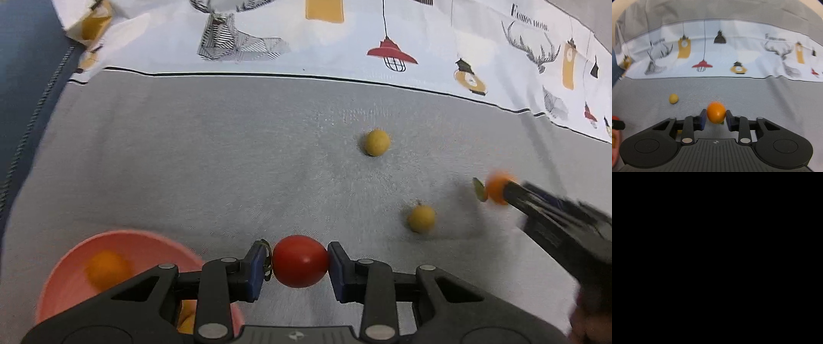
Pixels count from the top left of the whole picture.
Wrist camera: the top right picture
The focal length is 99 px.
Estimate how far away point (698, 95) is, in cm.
27.4
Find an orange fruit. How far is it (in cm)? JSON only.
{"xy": [716, 114], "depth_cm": 12.5}
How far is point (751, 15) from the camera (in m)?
0.37
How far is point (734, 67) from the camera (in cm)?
36.1
